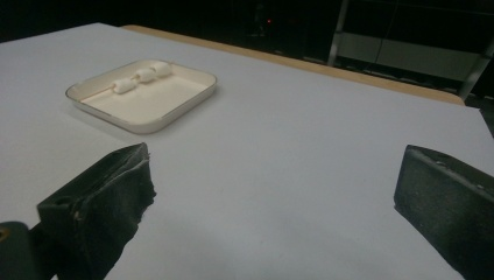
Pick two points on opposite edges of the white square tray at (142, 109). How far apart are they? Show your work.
Physical span: about 15.7 cm
Edges: (95, 115), (206, 73)
Apparent span = sqrt((206 - 95)^2 + (115 - 73)^2) = 119 px
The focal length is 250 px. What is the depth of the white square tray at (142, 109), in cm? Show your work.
Distance from the camera = focal length * physical span / apparent span = 250 * 15.7 / 119 = 33.0 cm
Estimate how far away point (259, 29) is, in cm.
192.4
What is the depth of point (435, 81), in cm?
148.3
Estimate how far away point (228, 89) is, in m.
0.37
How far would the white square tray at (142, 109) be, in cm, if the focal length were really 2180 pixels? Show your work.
Distance from the camera = focal length * physical span / apparent span = 2180 * 15.7 / 119 = 287.6 cm
